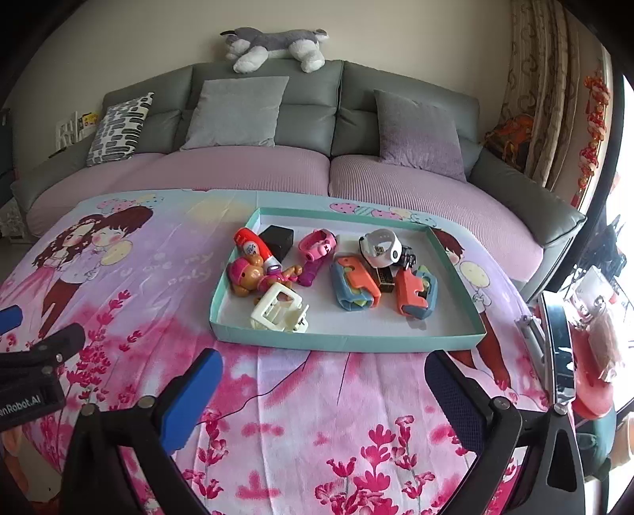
Q: Is it more than 10 cm from the camera to the teal tray at (348, 340)? Answer yes or no.
A: yes
Q: how far between the teal tray at (348, 340) and the spot at (177, 384)
Measure in centimetres. Digits only.
A: 16.4
Q: Any idea how far the spot at (298, 477) is from the spot at (235, 479) in centimetres? Digits only.
A: 4.7
Q: Tell me the distance from the viewpoint to the spot at (235, 479). Measure in centimetres. Digits only.
A: 12.5
Q: Judging from the image, how far is the spot at (450, 367) from the spot at (280, 244) in centimetres? Digits only.
A: 25.1
Q: Tell which is farther away: the spot at (342, 284) or the spot at (450, 367).
A: spot at (342, 284)
Q: Farther one, the spot at (383, 207) or the spot at (280, 244)?
A: spot at (383, 207)
